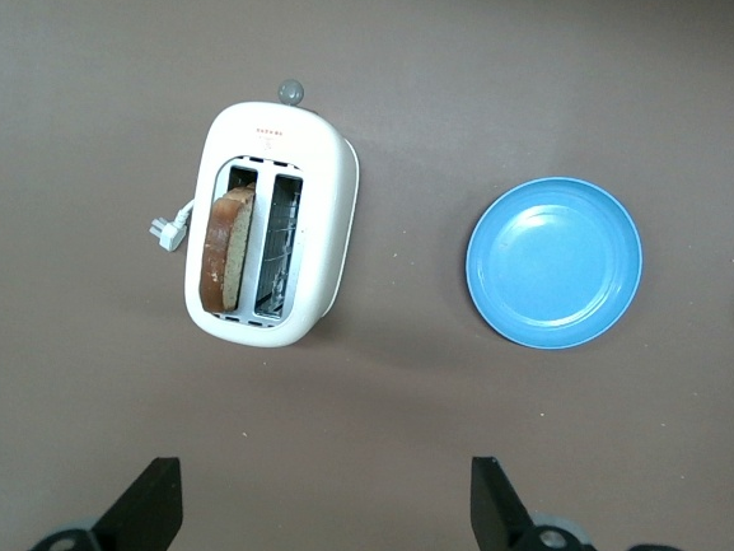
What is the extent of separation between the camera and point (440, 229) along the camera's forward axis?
591 mm

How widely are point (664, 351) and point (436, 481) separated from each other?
0.32m

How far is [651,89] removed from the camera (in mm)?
559

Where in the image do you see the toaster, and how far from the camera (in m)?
[330, 187], 0.437 m

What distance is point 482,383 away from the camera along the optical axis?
0.61 m

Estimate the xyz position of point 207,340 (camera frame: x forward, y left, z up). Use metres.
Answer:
(0.625, 0.203, -0.083)

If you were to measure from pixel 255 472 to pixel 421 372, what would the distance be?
259 mm

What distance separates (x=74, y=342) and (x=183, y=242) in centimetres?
20.5

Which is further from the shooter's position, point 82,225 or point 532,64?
point 82,225

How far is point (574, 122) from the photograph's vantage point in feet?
1.86

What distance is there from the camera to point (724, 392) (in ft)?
1.95

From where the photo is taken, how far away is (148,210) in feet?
2.00

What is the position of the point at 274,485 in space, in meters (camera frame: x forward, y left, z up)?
(0.645, 0.123, -0.278)

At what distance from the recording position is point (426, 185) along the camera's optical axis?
0.59 meters

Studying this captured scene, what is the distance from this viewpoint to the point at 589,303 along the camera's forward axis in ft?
1.91

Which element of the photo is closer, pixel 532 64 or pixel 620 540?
pixel 532 64

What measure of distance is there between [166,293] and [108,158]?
0.18 metres
